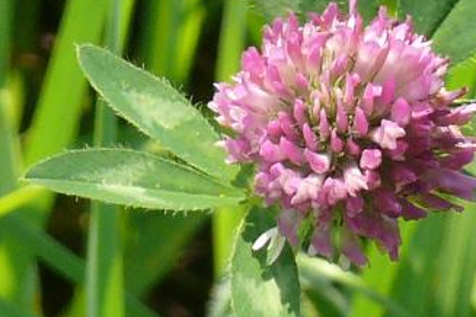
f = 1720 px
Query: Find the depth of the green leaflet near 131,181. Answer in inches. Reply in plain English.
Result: The depth of the green leaflet near 131,181 is 7.2 inches.
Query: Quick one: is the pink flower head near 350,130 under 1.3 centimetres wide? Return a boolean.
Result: False
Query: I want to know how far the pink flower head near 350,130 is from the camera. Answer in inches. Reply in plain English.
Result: In camera coordinates, the pink flower head near 350,130 has a depth of 7.0 inches.
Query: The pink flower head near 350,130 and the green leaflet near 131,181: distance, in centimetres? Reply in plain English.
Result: The distance of the pink flower head near 350,130 from the green leaflet near 131,181 is about 2.4 centimetres.
